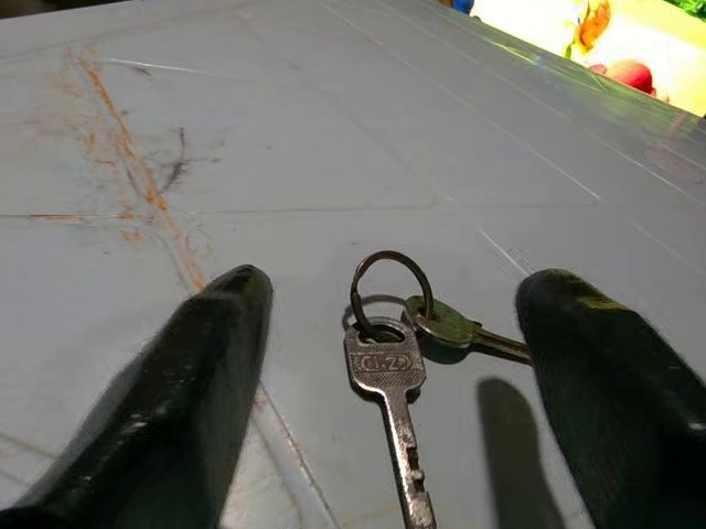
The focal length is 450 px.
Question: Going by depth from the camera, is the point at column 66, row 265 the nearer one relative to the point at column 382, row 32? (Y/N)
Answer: Y

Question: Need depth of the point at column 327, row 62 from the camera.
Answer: It's about 29.3 centimetres away.

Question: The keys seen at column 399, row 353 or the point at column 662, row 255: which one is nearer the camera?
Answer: The keys seen at column 399, row 353, it seems.

